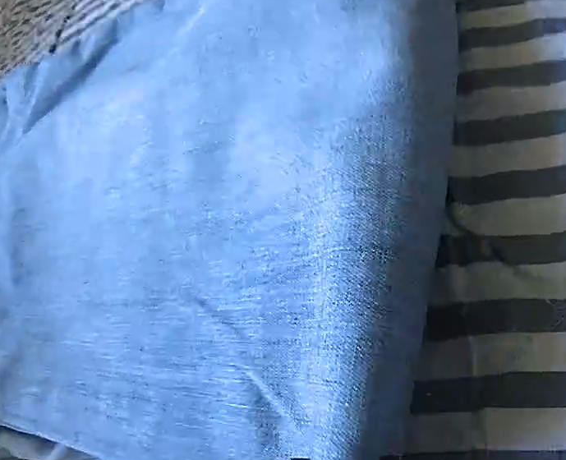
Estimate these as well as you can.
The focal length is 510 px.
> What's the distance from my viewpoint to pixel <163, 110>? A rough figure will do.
20 cm
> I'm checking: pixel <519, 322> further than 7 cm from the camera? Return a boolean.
True
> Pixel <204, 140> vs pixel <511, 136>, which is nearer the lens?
Pixel <511, 136>
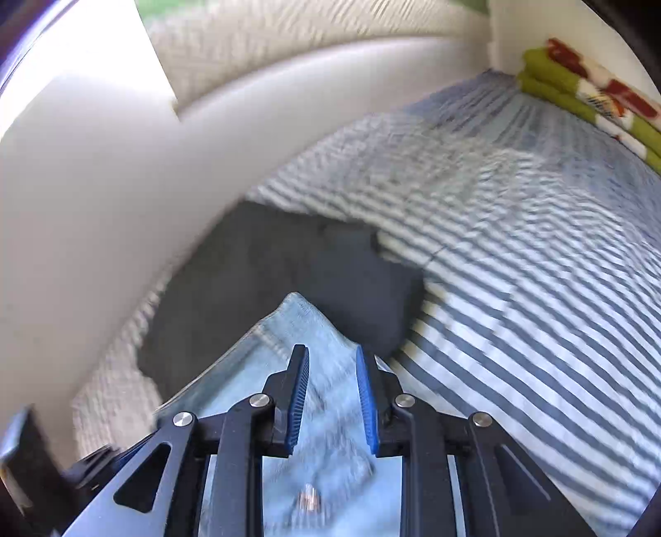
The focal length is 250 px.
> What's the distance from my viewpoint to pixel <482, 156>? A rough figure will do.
34 cm
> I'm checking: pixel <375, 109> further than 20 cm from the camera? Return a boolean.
True
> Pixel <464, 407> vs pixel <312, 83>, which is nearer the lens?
Pixel <464, 407>
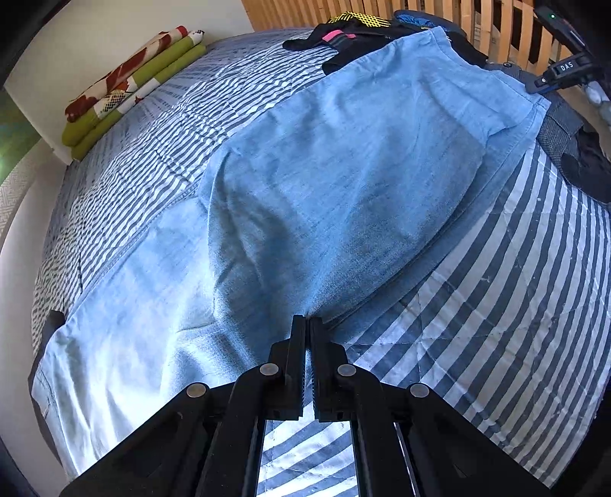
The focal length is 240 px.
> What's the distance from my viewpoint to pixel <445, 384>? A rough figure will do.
13 cm
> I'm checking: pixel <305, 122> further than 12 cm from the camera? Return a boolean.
True
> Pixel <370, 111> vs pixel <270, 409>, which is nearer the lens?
Pixel <270, 409>
